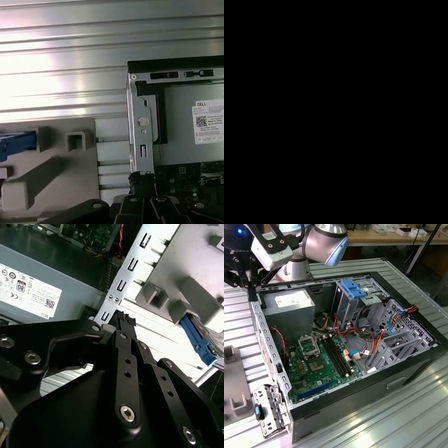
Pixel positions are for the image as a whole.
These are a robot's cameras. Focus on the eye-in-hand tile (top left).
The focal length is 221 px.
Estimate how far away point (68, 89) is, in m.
0.377
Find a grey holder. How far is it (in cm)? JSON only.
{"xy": [43, 188], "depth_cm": 28.5}
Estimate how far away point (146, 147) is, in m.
0.202
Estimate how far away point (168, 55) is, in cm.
38.0
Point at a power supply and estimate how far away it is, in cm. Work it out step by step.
Location: (215, 127)
Edge pixels: (214, 80), (221, 159)
Apparent span = √((221 - 214)² + (159 - 80)²) = 79 px
True span ≈ 7.8 cm
Depth = focal length · true span / apparent span = 221 · 7.8 / 79 = 21.8 cm
